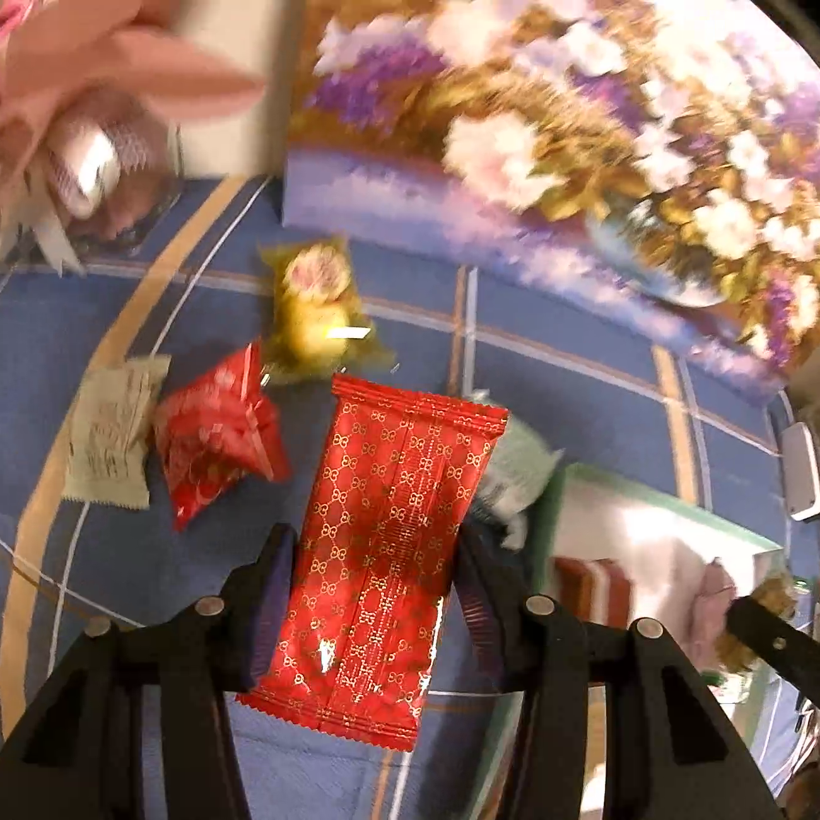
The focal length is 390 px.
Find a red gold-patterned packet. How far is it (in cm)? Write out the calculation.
Pixel: (404, 459)
Edge pixels: (300, 538), (450, 581)
Apparent size = sqrt((450 - 300)^2 + (581 - 538)^2) = 156 px
Real size: about 4.6 cm
Distance = focal length * real size / apparent size = 390 * 4.6 / 156 = 11.5 cm
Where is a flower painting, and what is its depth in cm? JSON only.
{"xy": [443, 166], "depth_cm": 22.4}
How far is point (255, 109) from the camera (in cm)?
25.1
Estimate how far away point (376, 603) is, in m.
0.10
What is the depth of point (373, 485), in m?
0.12
